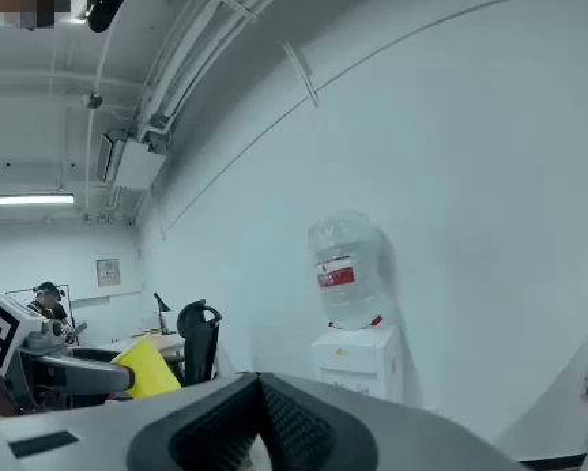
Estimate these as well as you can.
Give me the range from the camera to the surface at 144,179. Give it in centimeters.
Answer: 215.0
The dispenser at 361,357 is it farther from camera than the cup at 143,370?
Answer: yes
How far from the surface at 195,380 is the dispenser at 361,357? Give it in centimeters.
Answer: 70.3
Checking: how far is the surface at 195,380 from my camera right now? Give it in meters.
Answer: 0.693
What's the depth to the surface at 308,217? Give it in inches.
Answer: 44.1
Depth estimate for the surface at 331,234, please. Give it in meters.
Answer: 0.784
